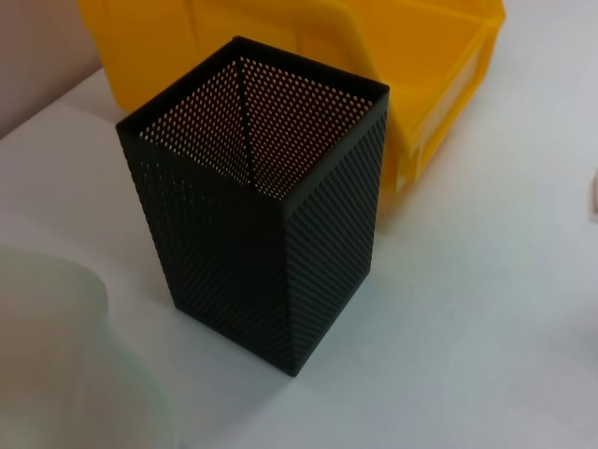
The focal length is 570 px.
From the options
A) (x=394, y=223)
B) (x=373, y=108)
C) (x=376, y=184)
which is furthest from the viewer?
(x=394, y=223)

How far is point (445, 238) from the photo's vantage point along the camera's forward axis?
0.995 feet

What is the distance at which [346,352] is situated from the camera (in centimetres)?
25.9

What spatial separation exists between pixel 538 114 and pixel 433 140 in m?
0.110

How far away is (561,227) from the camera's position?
1.004ft

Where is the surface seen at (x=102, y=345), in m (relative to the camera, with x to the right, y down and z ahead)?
(-0.073, 0.046, 0.220)

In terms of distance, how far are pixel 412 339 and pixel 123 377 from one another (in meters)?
0.128

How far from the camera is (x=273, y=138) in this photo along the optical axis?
262 mm

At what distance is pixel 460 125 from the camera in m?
0.367

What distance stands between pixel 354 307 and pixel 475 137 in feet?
0.496

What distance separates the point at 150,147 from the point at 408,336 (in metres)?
0.146

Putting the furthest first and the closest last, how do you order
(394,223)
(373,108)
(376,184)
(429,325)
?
(394,223), (429,325), (376,184), (373,108)

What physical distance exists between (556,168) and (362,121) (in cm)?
19.2

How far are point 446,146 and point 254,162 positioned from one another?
13.7cm

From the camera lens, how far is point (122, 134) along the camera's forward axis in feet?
0.647

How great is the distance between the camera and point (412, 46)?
1.202 ft

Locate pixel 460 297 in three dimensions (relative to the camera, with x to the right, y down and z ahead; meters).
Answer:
(0.081, 0.035, 0.277)

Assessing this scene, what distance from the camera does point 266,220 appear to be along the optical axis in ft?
0.592

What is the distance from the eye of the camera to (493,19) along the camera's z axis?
0.333 meters

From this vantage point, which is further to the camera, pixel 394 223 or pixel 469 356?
pixel 394 223

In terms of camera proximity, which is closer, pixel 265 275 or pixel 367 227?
pixel 265 275

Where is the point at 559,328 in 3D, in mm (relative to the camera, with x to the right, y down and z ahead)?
(123, 47, 264)
